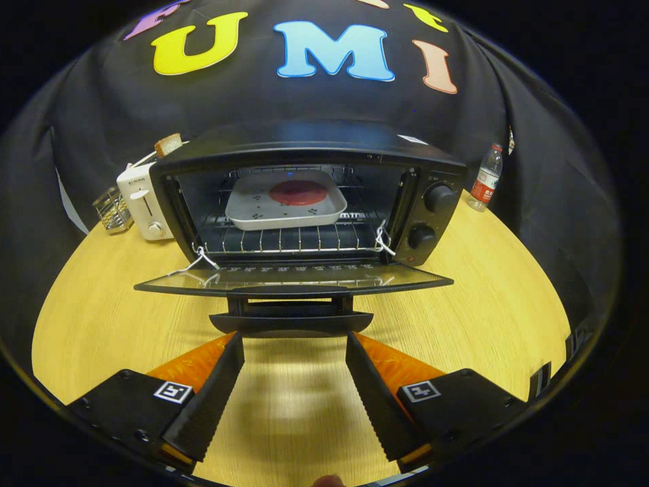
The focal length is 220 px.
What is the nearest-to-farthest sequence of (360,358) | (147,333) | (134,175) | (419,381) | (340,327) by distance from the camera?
(419,381), (360,358), (340,327), (147,333), (134,175)

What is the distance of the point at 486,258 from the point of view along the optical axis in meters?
0.328

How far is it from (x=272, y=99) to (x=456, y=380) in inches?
27.60

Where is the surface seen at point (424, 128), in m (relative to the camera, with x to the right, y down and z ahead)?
(0.348, -0.444, 0.596)

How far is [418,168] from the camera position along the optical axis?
0.185 metres

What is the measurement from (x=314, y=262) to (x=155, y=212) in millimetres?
280

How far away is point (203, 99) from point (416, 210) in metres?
0.643

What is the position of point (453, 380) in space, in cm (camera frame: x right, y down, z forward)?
(6.0, 6.7, 6.6)

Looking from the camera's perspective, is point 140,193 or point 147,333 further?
point 140,193

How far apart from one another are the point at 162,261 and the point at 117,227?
225 millimetres

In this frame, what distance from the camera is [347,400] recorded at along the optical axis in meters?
0.165

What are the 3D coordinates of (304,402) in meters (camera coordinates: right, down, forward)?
(-0.013, 0.176, 0.161)

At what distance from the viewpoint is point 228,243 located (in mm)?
260

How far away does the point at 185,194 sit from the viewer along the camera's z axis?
19.7 cm

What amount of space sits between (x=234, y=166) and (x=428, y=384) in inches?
8.19

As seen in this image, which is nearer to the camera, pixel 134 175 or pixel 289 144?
pixel 289 144

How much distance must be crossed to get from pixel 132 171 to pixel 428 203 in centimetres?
42.1

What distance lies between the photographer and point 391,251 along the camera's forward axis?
0.251m

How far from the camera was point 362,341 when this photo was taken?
0.131 m

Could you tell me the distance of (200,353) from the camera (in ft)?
0.328

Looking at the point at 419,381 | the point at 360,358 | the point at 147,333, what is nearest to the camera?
the point at 419,381

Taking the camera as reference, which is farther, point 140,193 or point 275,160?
point 140,193

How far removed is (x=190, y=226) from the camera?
21.3 centimetres
